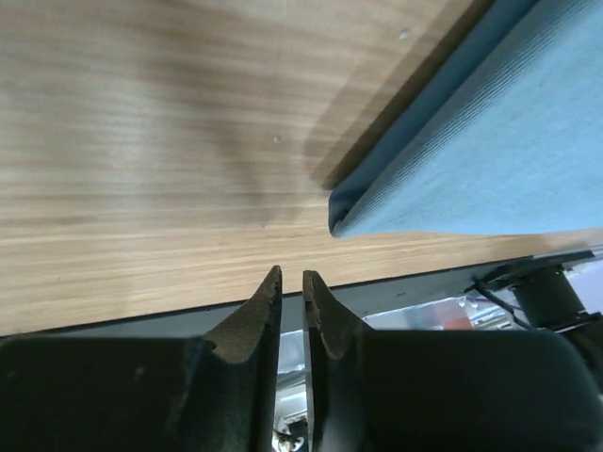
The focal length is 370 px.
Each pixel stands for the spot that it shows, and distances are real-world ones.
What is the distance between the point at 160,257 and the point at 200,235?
0.022 metres

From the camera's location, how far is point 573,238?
38.7 centimetres

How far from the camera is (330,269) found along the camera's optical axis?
0.240 metres

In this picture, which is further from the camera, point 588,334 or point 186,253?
point 588,334

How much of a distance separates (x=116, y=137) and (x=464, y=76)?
9.0 centimetres

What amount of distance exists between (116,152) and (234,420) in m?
0.074

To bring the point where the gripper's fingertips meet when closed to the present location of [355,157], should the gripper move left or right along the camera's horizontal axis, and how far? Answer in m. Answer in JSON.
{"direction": "right", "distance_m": 0.022}

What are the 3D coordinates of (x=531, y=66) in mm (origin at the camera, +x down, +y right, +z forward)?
(-39, 56, 89)

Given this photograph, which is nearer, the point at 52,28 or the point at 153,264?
the point at 52,28

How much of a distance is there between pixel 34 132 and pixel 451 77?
4.02 inches

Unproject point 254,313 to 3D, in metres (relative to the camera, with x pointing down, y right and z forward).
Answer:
(0.022, -0.012, 0.095)

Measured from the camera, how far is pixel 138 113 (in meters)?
0.085

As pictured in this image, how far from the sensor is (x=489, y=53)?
0.090m

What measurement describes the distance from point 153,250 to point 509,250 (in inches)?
12.73

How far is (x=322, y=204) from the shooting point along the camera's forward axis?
15.3 cm

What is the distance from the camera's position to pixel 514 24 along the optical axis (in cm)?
8.5

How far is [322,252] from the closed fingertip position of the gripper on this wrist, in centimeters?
5.8

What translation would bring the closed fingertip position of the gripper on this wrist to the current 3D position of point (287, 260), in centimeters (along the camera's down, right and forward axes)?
(-0.1, -0.5, 5.1)

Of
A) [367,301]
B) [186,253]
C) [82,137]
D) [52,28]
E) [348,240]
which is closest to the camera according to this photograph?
[52,28]

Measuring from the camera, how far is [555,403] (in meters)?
0.030

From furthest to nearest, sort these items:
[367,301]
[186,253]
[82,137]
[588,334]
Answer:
[588,334]
[367,301]
[186,253]
[82,137]

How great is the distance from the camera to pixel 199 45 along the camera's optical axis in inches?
2.93

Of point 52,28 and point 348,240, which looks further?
point 348,240

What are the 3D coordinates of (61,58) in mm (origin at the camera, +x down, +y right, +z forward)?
(-32, -45, 69)

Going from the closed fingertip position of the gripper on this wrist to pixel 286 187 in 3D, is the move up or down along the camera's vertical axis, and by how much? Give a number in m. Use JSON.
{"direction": "up", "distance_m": 0.033}

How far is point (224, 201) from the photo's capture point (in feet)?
0.427

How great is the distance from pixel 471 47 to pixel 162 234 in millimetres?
115
